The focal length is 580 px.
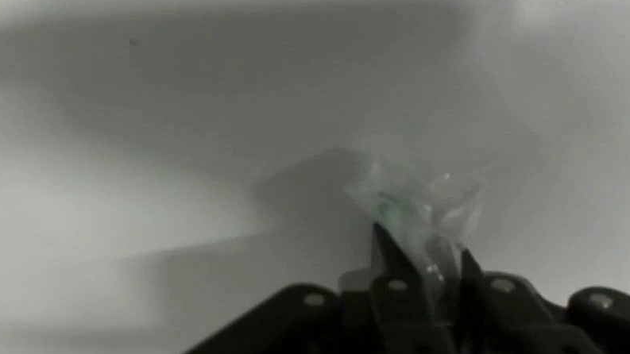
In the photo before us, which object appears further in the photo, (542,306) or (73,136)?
(73,136)

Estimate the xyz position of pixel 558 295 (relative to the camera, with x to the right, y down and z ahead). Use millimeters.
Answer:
(73, 36, 174)

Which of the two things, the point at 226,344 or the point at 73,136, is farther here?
the point at 73,136

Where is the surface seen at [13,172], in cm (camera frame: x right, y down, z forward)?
(-8.8, -0.1, 17.0)

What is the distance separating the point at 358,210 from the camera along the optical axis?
0.170 meters

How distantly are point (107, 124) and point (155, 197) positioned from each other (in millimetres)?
24

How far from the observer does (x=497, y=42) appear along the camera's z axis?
159 millimetres

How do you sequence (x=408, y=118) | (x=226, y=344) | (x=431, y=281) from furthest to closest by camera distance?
1. (x=408, y=118)
2. (x=431, y=281)
3. (x=226, y=344)

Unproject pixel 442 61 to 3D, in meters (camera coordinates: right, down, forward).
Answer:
(0.034, -0.031, 0.160)

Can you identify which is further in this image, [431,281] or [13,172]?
[13,172]

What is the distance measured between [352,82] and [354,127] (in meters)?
0.012

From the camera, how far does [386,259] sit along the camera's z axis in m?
0.146

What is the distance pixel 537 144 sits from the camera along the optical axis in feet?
0.540

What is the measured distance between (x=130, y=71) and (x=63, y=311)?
3.09 inches

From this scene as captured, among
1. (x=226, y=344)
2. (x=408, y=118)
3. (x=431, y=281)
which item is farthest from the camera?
(x=408, y=118)

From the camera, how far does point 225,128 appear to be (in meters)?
0.166

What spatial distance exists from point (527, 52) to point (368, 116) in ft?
0.148

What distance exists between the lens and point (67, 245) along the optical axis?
175 millimetres

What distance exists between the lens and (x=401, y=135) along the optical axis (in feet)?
0.542

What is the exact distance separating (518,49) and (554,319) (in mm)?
76

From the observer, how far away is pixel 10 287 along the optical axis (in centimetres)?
17.9

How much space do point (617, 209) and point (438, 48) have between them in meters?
0.070

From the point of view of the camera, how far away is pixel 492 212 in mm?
169
